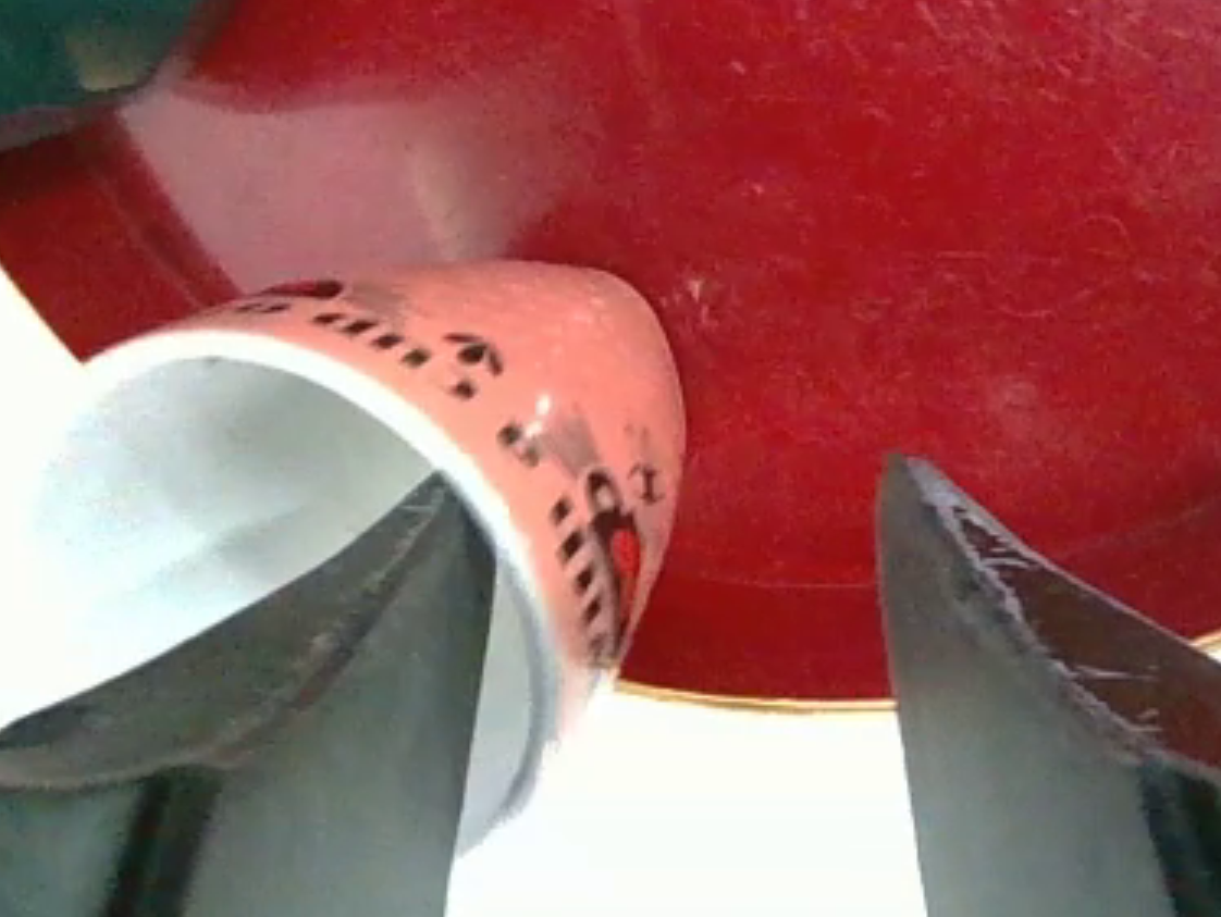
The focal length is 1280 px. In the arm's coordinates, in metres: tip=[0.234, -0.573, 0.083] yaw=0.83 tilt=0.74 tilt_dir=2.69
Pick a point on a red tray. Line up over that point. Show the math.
Red tray: pixel (1196, 141)
Going straight down, the gripper lands at: (783, 368)
Gap right in the picture ≈ 0.060 m
Gap up in the picture ≈ 0.036 m
Picture right, in the arm's axes = (cos(yaw), sin(yaw)) = (cos(0.83), sin(0.83)) = (0.675, 0.738)
Picture up, in the arm's axes = (-sin(yaw), cos(yaw)) = (-0.738, 0.675)
Move = gap right × picture right + gap up × picture up = 0.060 × (0.675, 0.738) + 0.036 × (-0.738, 0.675) = (0.014, 0.069) m
Goal = tip + move = (0.234, -0.573) + (0.014, 0.069) = (0.248, -0.504) m
Length of the move = √(0.014² + 0.069²) = 0.070 m
Lined up before the move (within 0.02 m)? 0.070 ≥ 0.02, so no
